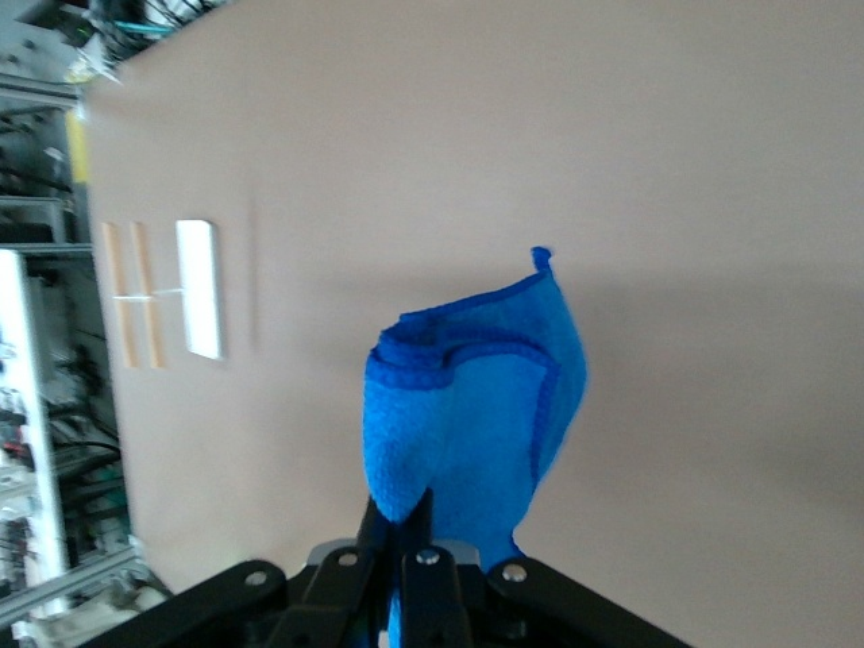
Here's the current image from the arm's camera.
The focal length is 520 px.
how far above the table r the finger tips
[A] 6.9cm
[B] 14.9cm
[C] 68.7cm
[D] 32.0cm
D
